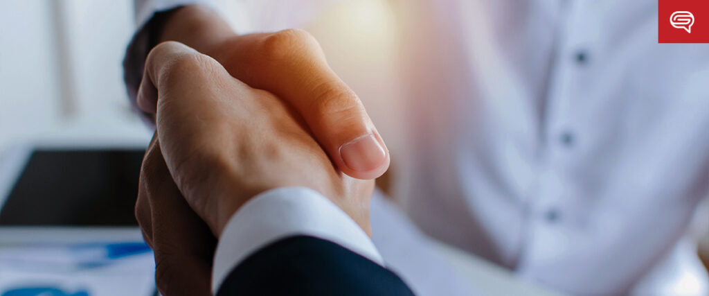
Q1. Report the depth value at the surface at (198, 73). (in cm) Tell me briefly.
A1. Roughly 38.6 centimeters from the viewpoint.

Q2. The surface at (276, 40) vs the surface at (224, 157), which is nearer the lens? Answer in a sentence.
A2. It's the surface at (224, 157).

Q3. Less than 70 centimeters from the camera: is that where the white shirt cuff @ (284, 224) is? (Y/N)
A3. Y

Q4. If I'm looking through this camera, how far away is the surface at (340, 129), in cm? Answer in a sentence.
A4. It's about 38.9 centimeters away.

